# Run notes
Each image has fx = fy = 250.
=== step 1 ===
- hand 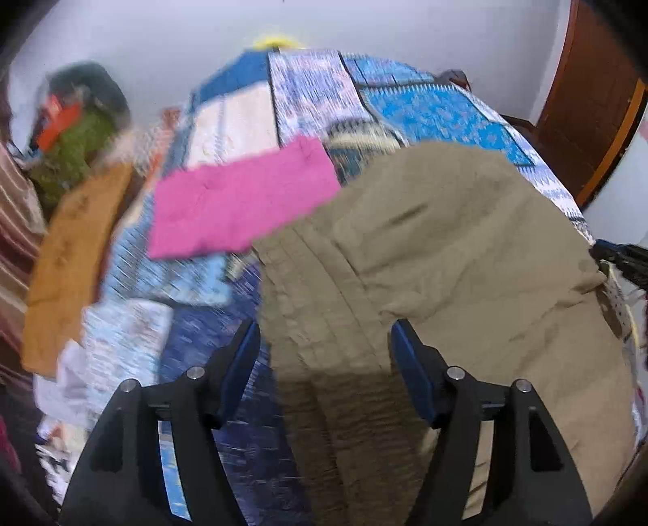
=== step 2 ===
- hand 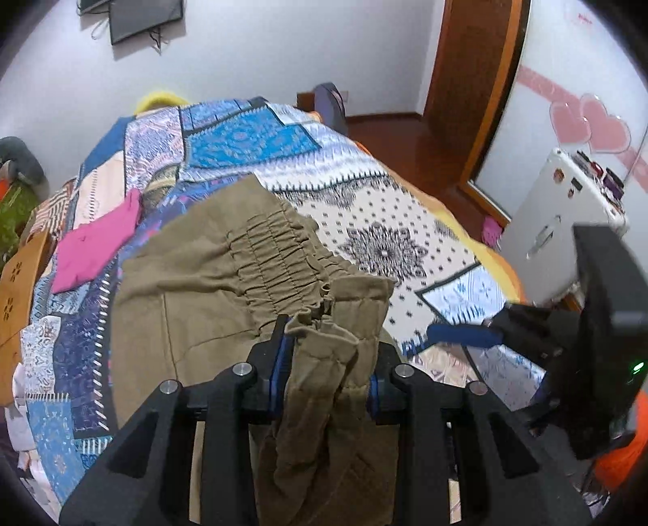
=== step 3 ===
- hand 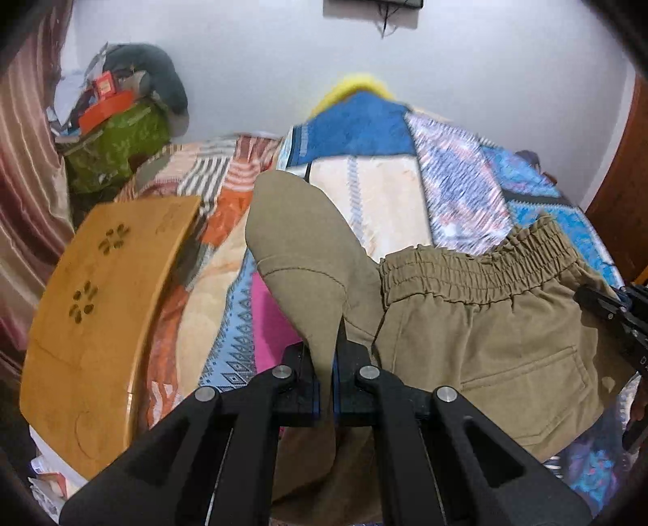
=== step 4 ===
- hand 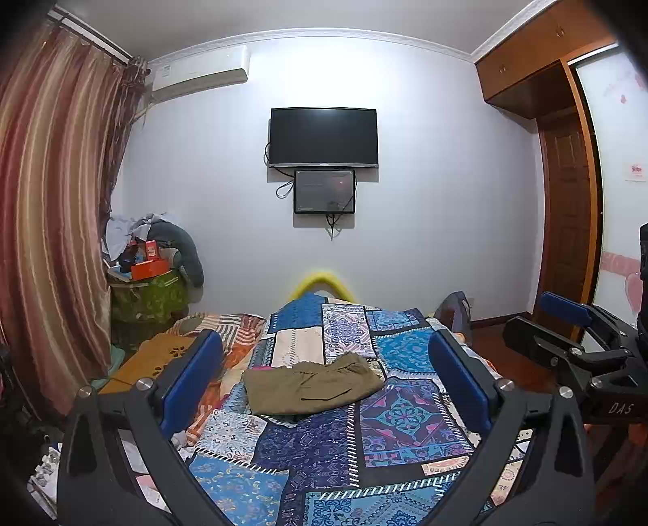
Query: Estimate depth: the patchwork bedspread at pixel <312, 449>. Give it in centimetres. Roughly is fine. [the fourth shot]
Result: Depth: 34 cm.
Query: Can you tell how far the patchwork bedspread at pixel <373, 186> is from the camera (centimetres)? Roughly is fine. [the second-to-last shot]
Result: I'd estimate 33 cm.
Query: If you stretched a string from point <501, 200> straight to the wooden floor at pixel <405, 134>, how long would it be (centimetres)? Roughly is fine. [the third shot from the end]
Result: Just about 105 cm.
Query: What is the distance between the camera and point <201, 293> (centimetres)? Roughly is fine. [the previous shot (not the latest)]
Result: Maybe 28 cm.
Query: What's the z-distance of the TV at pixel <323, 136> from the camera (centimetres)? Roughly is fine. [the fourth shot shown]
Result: Its depth is about 149 cm.
